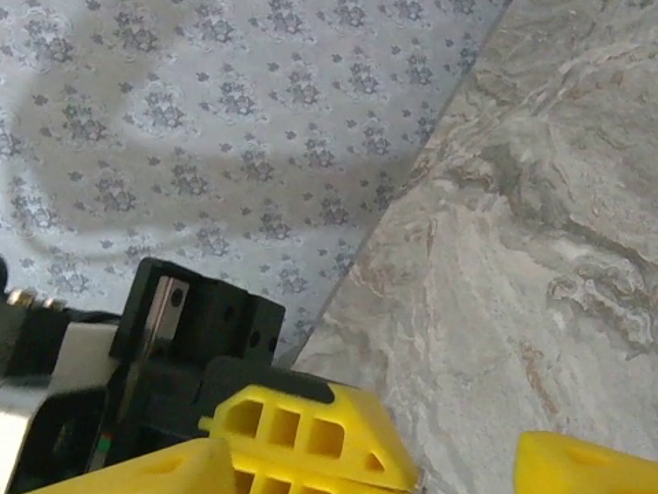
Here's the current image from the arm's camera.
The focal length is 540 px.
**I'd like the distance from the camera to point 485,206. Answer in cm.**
56.0 cm

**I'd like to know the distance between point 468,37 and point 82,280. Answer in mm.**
613 mm

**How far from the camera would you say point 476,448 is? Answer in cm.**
44.0 cm

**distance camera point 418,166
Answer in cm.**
69.7 cm

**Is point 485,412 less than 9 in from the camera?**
No

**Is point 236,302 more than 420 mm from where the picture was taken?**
No

